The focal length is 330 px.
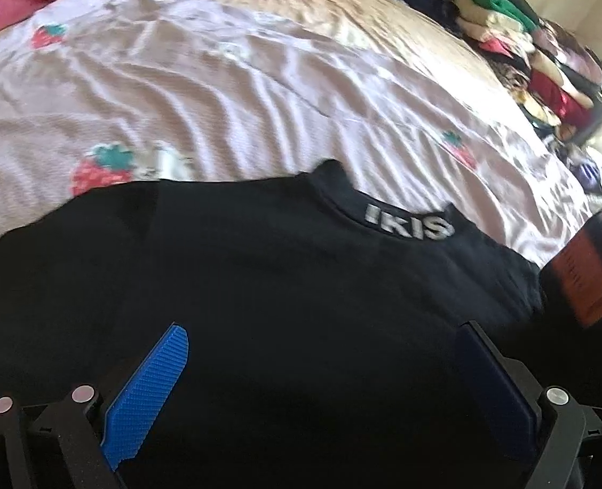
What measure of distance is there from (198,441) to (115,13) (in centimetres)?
53.0

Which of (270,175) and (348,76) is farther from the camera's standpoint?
(348,76)

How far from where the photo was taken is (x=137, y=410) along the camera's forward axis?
0.248ft

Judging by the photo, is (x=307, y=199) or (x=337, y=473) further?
(x=307, y=199)

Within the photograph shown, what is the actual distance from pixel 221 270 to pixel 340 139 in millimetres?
185

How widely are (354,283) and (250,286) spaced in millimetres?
66

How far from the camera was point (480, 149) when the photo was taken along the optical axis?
0.400 m

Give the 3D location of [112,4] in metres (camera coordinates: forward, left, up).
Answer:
(0.352, 0.306, 0.374)

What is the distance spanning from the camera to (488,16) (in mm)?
1112

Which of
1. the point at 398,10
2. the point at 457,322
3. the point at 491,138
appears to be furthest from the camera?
the point at 398,10

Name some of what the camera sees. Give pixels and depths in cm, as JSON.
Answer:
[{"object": "white-lettered collar", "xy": [406, 221], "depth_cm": 25.0}]

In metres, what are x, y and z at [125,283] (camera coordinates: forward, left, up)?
(0.148, 0.088, -0.020)

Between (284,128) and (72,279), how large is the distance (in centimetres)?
20.7

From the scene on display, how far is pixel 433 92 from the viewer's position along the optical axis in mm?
455

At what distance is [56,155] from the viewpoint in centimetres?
18.1

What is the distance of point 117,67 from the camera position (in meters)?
0.252

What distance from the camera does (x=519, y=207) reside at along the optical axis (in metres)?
0.362

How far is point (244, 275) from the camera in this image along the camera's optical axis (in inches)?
6.99
